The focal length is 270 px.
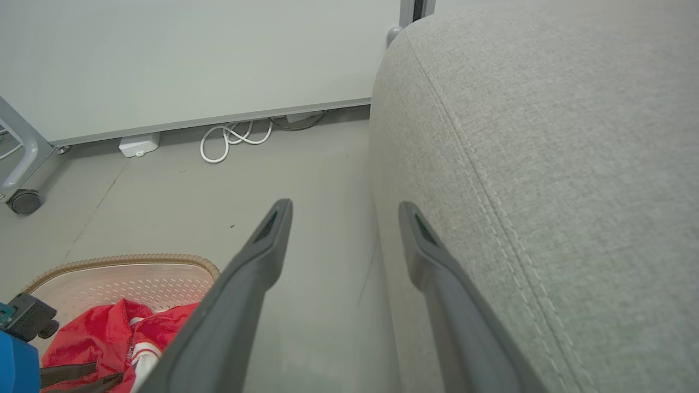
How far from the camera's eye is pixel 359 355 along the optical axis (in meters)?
0.393

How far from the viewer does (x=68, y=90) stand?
0.583m

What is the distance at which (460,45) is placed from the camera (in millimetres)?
240

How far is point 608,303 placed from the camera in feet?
0.314

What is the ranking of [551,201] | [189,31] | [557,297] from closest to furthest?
[557,297]
[551,201]
[189,31]

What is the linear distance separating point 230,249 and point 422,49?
18.55 inches

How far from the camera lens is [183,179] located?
0.657 m

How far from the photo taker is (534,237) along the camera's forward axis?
121mm

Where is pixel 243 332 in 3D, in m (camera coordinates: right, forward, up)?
(-0.026, 0.067, -0.035)

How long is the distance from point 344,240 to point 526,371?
47.4 cm

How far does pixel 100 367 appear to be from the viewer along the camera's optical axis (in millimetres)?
287

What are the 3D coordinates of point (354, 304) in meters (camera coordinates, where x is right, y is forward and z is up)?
(0.011, 0.442, -0.182)

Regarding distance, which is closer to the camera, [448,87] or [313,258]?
[448,87]

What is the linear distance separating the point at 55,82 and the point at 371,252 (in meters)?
0.801

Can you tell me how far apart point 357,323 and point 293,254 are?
0.569 ft

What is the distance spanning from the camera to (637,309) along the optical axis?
9.1cm

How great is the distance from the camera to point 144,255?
33.9 cm

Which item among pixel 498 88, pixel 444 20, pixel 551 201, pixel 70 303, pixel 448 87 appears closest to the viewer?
pixel 551 201

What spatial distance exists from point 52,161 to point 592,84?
46.27 inches

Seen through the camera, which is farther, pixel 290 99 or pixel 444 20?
pixel 290 99

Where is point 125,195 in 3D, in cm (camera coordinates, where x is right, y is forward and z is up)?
(-54.1, 63.5, -0.2)

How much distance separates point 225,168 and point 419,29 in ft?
1.813

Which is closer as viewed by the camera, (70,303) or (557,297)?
(557,297)
